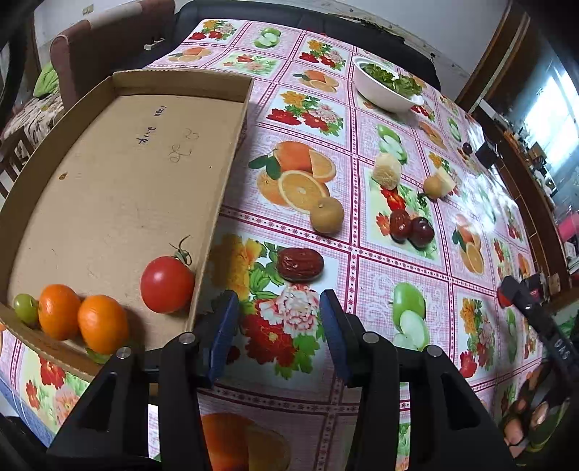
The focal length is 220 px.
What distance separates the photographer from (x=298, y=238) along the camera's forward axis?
168 millimetres

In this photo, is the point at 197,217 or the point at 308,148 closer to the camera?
the point at 197,217

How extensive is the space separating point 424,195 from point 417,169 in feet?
0.161

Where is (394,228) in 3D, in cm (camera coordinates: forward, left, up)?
(18.2, -10.5, 0.8)

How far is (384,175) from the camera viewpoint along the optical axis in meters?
0.208

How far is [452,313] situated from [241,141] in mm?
276

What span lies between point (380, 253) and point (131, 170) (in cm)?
22.8

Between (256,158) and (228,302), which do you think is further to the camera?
(256,158)

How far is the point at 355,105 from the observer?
0.296 meters

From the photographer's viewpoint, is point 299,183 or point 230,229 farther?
point 299,183

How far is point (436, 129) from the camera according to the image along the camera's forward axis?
35.9 centimetres

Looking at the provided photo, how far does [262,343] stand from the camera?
5.05 inches

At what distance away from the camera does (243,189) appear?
17.9 centimetres

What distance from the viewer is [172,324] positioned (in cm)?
11.7

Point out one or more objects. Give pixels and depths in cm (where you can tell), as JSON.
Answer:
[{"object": "small green fruit", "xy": [25, 308]}, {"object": "cardboard tray", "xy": [119, 174], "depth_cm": 15.3}, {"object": "brown round fruit", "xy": [328, 216], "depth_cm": 15.8}, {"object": "red tomato", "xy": [167, 284], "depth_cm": 10.2}, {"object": "red date", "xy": [299, 265], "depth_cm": 13.9}]

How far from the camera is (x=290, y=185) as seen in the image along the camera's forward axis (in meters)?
0.191

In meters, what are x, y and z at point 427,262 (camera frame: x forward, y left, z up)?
(0.185, -0.147, -0.024)

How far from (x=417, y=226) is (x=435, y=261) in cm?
5.0
